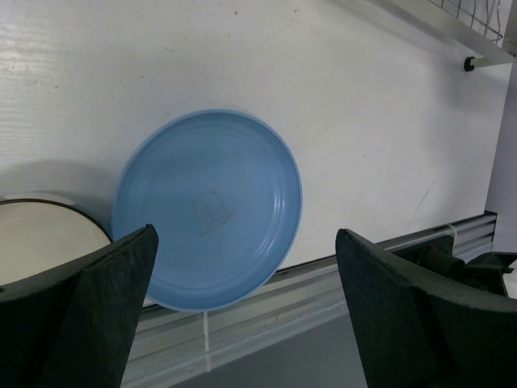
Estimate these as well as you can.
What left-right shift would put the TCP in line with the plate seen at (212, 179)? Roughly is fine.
My estimate is 4 cm to the left.
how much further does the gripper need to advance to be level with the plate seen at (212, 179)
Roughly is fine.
Close to 13 cm.
